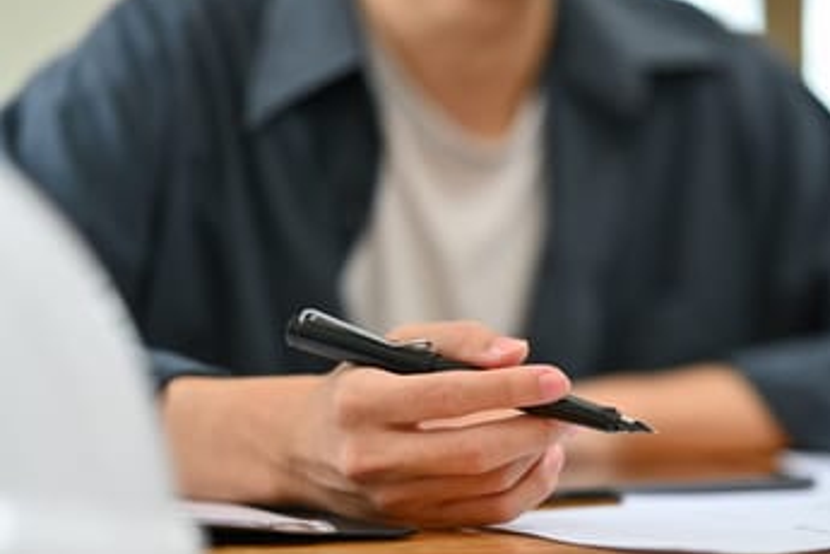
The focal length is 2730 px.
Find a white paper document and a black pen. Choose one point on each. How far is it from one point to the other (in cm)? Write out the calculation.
White paper document: pixel (787, 514), depth: about 111.5 cm
Black pen: pixel (424, 362), depth: about 104.0 cm
Difference in the image plane: about 15.6 cm
Depth difference = 111.5 - 104.0 = 7.5 cm
Total distance = sqrt(difference in the image plane^2 + depth difference^2) = sqrt(15.6^2 + 7.5^2) = 17.3 cm
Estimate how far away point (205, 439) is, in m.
1.172
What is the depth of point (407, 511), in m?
1.088
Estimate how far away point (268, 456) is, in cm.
113.8
